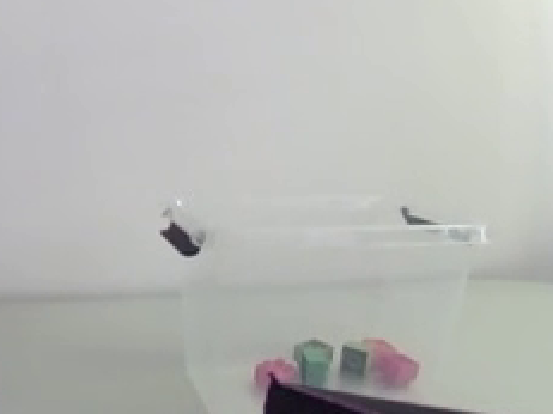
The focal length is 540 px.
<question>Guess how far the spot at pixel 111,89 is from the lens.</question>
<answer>~737 mm</answer>
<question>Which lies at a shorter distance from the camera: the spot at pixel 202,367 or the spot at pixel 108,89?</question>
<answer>the spot at pixel 202,367</answer>
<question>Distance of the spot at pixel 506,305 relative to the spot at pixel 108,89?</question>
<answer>~716 mm</answer>
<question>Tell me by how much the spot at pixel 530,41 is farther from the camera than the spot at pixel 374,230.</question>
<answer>~608 mm</answer>
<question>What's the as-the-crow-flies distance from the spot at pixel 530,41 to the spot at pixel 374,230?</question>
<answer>~858 mm</answer>
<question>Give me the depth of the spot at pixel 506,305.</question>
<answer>~853 mm</answer>
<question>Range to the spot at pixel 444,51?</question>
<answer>~947 mm</answer>
